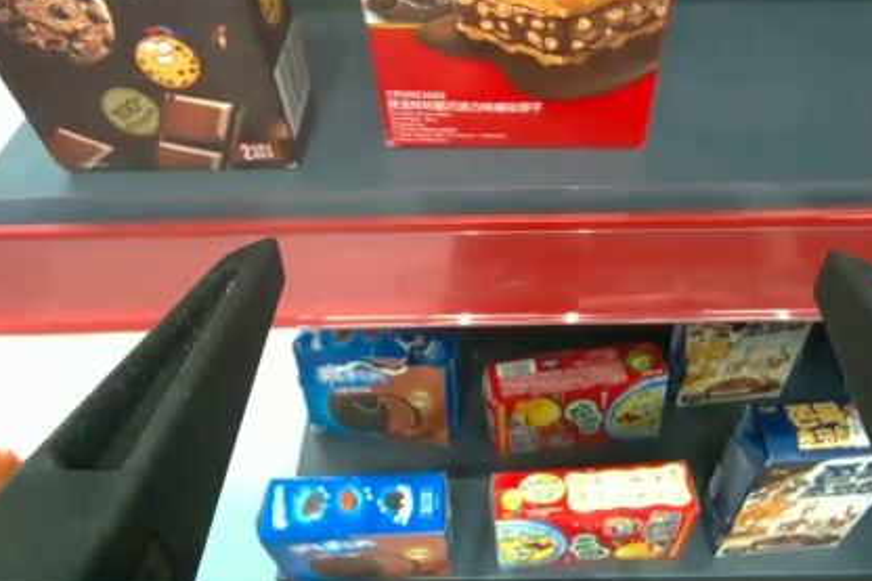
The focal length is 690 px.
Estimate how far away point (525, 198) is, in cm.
23.0
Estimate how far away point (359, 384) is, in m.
0.57
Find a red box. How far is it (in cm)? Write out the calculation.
Position in the image: (585, 512)
Endpoints: (495, 521), (696, 508)
Size in the image = sqrt((696 - 495)^2 + (521 - 508)^2) = 201 px
Real size ≈ 14.1 cm
Depth = focal length * real size / size in the image = 690 * 14.1 / 201 = 48.4 cm
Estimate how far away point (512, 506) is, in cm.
48.5
